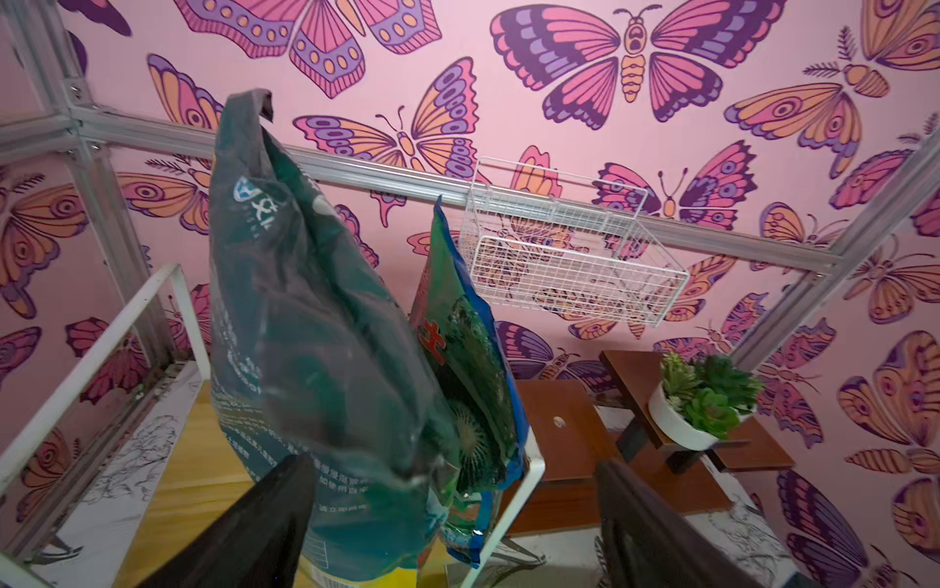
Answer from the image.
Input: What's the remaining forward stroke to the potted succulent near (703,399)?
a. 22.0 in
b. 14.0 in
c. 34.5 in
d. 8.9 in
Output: d. 8.9 in
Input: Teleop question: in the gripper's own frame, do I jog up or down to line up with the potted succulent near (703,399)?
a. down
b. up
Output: a. down
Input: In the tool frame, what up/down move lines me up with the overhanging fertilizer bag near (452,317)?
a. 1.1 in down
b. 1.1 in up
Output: a. 1.1 in down
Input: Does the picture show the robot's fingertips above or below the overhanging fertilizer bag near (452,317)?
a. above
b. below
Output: b. below
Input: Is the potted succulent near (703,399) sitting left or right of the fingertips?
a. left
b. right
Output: b. right
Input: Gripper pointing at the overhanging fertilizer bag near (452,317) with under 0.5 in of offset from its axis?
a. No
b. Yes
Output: a. No
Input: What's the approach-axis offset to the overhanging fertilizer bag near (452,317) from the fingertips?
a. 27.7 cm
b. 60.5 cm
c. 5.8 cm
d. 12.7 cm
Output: d. 12.7 cm
